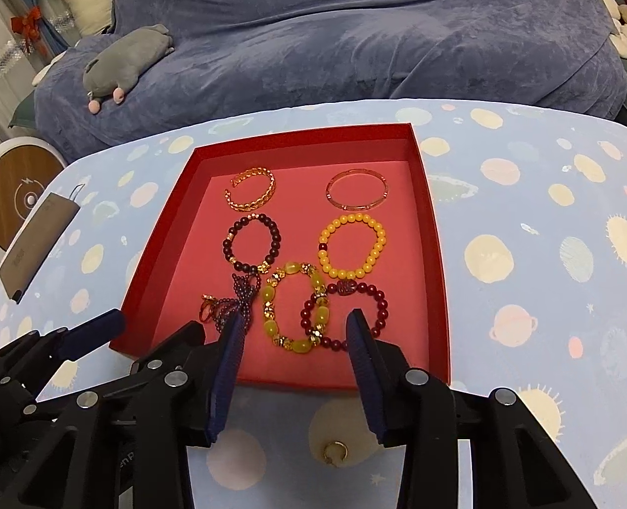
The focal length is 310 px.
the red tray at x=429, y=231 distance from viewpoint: 219 millimeters
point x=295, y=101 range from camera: 772 millimeters
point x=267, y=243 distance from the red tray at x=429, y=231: 146 millimeters
